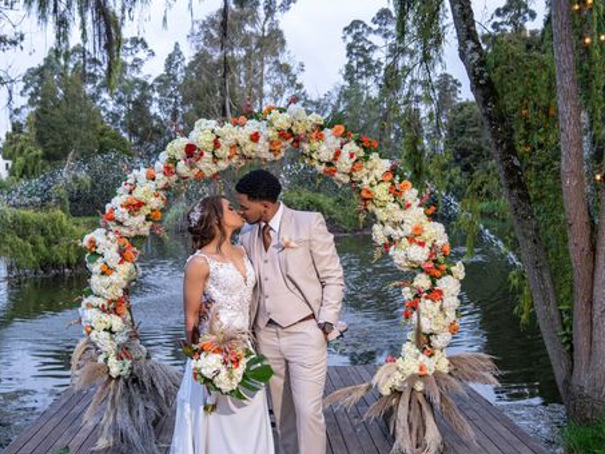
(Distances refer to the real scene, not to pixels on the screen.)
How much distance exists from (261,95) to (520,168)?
32.2 meters

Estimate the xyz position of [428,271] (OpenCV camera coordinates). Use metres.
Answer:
(0.87, 0.31, 5.19)

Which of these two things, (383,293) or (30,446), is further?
(383,293)

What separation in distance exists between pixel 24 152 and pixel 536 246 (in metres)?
39.2

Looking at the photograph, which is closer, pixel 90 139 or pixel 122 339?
pixel 122 339

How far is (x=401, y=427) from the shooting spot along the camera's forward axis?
16.6 feet

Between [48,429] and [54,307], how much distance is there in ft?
29.1

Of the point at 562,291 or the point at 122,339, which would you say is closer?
the point at 122,339

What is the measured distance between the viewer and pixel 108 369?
211 inches

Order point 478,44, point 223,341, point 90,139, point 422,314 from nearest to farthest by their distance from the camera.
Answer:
point 223,341 < point 422,314 < point 478,44 < point 90,139

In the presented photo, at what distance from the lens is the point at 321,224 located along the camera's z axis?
4.05 metres

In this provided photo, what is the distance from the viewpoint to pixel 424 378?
517cm

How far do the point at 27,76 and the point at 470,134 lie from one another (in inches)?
1293

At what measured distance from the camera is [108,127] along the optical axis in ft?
149

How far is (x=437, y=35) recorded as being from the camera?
7463 mm

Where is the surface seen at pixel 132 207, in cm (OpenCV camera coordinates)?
(-124, -14, 537)

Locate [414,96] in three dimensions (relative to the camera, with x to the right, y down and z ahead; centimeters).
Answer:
(113, -132, 758)

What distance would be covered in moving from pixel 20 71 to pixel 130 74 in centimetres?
3767

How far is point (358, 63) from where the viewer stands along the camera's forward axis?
45.3 m

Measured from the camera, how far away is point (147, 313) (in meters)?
13.4

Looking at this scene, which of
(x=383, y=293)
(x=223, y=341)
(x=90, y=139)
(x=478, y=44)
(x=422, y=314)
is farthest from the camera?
(x=90, y=139)

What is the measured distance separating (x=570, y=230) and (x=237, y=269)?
3.55m

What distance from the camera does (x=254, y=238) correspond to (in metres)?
4.15
